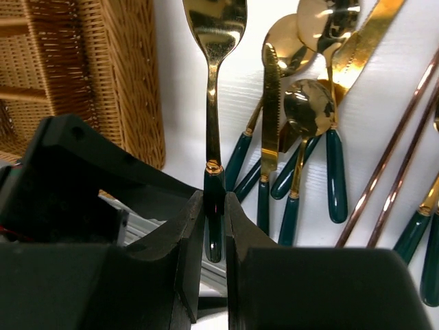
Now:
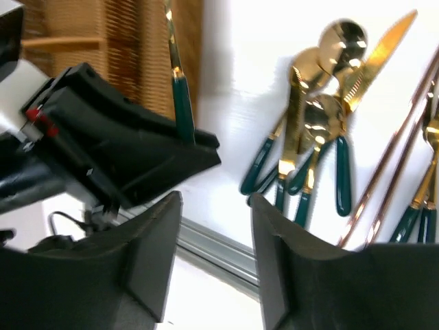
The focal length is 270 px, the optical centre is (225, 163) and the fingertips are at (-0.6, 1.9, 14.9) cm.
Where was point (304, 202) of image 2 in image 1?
[291, 207]
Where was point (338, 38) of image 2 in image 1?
[322, 1]
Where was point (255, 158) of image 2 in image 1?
[232, 158]
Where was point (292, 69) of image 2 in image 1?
[266, 47]
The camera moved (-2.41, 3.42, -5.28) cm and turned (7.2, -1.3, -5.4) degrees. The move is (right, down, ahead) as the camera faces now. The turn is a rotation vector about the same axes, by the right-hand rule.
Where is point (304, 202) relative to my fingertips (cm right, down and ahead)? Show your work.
Match in image 1: (291, 207)
Lens distortion: small
Corrected for the turn = (291, 207) rotated by (-7.2, 1.3, 5.4) degrees = (293, 250)
Parallax in y = 250 − 202 = 48 px
Pixels from centre = 250 − 163 = 87 px
Depth = (focal length × move down − pixels from centre × move ahead) ÷ parallax = (270 × 3.42 − 87 × (-5.28)) ÷ 48 = (923.4 − (-459.36)) ÷ 48 = 1382.76 ÷ 48 = 28.8 cm
Right of the camera = (x − centre x) × depth ÷ focal length = (304 − 225) × 28.8 ÷ 270 = 8.4 cm
Down from the camera = (y − centre y) × depth ÷ focal length = (202 − 163) × 28.8 ÷ 270 = 4.2 cm
Offset = (right, down, depth) − fingertips = (8.4, 4.2, 28.8) − (-0.6, 1.9, 14.9) = (9.0, 2.3, 13.9) cm
Would the fingertips close on that exact spot? no
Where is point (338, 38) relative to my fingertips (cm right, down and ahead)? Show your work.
Match in image 1: (322, 1)
Lens distortion: small
Corrected for the turn = (322, 1) rotated by (-7.2, 1.3, 5.4) degrees = (335, 52)
Parallax in y = 52 − 38 = 14 px
Pixels from centre = 52 − 163 = -111 px
Depth = (focal length × move down − pixels from centre × move ahead) ÷ parallax = (270 × 3.42 − (-111) × (-5.28)) ÷ 14 = (923.4 − 586.08) ÷ 14 = 337.32 ÷ 14 = 24.1 cm
Right of the camera ≈ 10.2 cm
Down from the camera ≈ -11.3 cm
Offset = (right, down, depth) − fingertips = (10.2, -11.3, 24.1) − (-0.6, 1.9, 14.9) = (10.8, -13.2, 9.2) cm
Would the fingertips close on that exact spot? no
